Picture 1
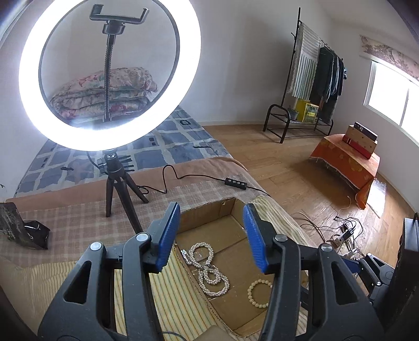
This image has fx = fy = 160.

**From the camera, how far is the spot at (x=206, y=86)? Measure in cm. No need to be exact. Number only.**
152

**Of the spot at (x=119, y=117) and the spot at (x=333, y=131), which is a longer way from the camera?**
spot at (x=333, y=131)

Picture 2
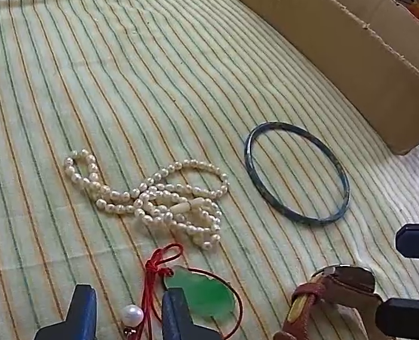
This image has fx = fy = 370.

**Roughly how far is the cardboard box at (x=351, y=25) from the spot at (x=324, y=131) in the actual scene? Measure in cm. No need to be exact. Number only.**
9

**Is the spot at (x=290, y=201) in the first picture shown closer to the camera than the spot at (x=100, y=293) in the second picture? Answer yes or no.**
No.

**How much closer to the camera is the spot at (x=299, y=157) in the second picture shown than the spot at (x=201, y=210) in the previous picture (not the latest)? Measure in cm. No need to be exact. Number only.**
12

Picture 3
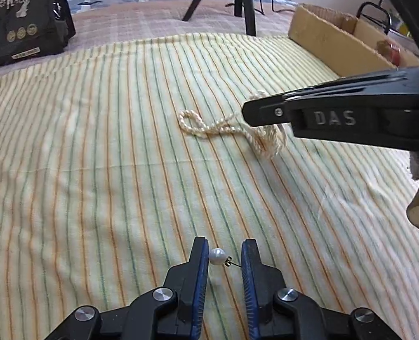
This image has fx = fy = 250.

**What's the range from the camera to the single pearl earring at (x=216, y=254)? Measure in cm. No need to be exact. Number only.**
13

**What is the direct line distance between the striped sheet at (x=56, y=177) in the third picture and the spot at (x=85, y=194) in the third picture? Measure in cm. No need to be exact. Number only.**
3

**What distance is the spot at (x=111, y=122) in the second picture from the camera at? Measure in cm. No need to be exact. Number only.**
18

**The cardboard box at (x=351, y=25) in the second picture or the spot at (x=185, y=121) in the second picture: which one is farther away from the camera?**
cardboard box at (x=351, y=25) in the second picture

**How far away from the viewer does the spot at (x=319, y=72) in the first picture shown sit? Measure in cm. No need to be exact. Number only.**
145

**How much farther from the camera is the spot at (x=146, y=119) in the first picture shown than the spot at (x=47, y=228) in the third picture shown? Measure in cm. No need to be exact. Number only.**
9

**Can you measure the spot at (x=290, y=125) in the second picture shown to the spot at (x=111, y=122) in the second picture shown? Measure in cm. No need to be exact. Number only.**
11

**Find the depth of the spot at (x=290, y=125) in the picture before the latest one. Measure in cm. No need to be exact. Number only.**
23

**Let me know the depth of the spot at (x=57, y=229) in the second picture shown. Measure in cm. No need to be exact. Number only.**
14

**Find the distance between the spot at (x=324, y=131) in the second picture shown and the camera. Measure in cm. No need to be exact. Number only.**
24

